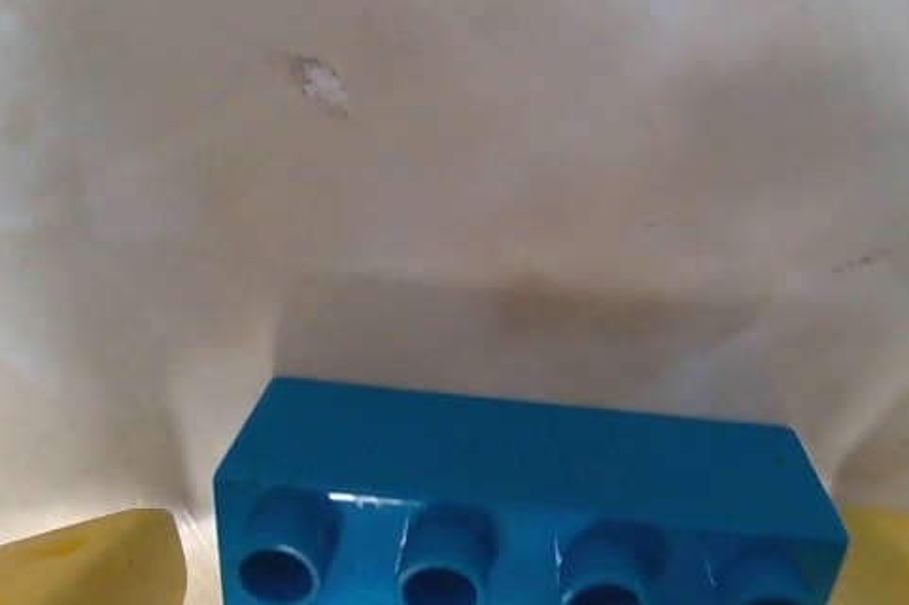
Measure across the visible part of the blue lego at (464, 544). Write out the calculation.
Actual size ≈ 6.4 cm
Opposite edges: (220, 544), (845, 544)
Size in the image = 845 − 220 = 625 px
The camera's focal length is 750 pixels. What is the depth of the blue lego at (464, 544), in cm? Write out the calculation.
Depth = focal length × actual size / size in the image = 750 × 6.4 / 625 = 7.7 cm
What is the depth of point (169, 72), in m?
0.077
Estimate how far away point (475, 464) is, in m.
0.079
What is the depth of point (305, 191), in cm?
8.1
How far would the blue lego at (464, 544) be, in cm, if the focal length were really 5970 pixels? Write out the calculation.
Depth = focal length × actual size / size in the image = 5970 × 6.4 / 625 = 61.1 cm
